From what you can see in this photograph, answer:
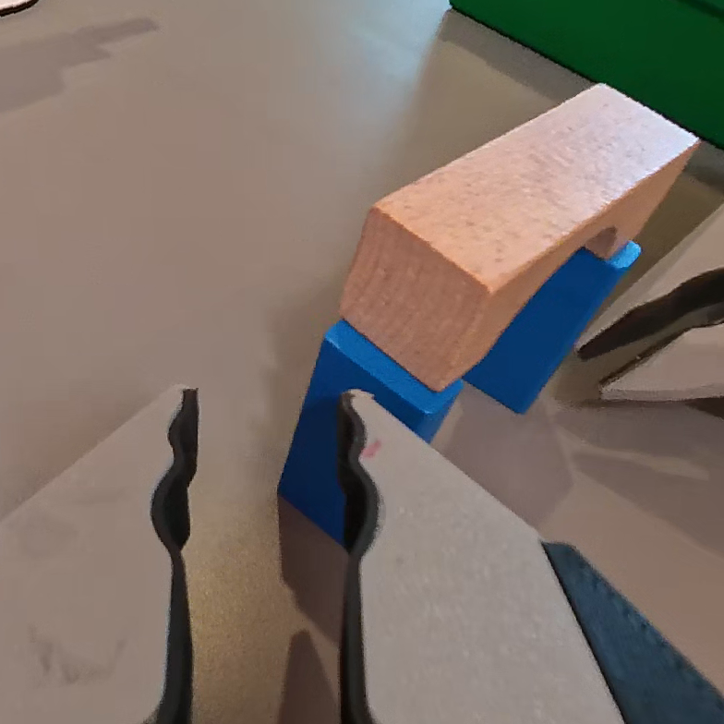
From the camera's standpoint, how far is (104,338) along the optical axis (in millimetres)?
225

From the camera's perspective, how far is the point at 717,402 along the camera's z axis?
27.8 centimetres

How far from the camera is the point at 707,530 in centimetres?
23.5

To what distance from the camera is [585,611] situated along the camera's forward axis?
0.280 feet

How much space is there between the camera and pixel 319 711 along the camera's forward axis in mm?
165

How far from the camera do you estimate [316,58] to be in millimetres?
374

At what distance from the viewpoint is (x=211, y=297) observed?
9.79 inches

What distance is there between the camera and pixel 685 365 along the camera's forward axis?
22.1 centimetres
